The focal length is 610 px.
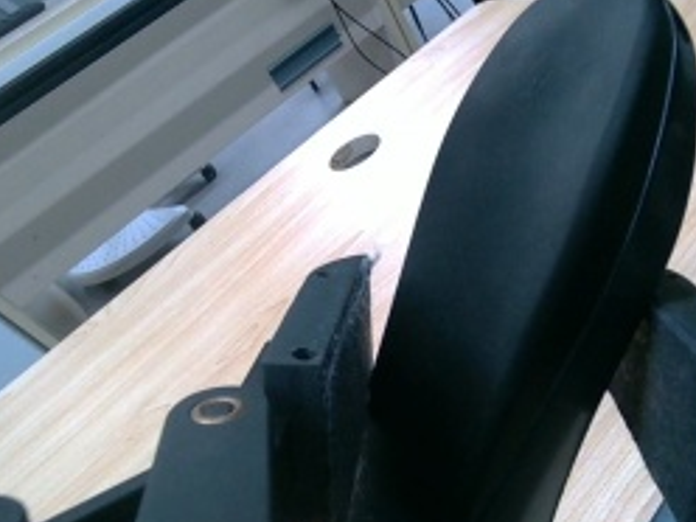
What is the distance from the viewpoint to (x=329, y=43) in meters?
1.581

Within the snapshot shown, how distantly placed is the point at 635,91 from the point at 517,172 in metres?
0.018

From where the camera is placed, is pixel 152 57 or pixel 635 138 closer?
pixel 635 138

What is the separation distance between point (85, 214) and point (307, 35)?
0.674 metres

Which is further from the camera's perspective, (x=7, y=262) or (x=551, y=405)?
(x=7, y=262)

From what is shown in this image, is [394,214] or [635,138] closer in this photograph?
[635,138]

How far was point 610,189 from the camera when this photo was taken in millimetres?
72

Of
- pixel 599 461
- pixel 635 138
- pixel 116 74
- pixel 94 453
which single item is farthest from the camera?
pixel 116 74

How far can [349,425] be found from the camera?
8.5cm

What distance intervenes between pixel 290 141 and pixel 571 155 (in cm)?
215.1

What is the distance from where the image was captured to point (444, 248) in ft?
0.297

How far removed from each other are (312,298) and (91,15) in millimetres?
1227

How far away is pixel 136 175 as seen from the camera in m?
1.499

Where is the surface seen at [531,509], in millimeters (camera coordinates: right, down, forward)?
(26, 35, 82)

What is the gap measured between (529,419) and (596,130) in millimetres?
38

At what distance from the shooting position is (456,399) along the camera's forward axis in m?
0.083

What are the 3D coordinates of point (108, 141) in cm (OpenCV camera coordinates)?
(-52.3, -26.4, 143.5)

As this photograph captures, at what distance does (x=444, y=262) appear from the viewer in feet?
0.295

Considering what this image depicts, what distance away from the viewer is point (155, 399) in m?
0.415

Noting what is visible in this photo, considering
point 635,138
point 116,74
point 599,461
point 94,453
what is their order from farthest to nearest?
point 116,74, point 94,453, point 599,461, point 635,138

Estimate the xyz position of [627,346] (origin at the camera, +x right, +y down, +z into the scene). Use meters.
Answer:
(0.039, 0.012, 0.081)

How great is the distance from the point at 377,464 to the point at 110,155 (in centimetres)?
147.9

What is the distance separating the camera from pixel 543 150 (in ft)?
0.262
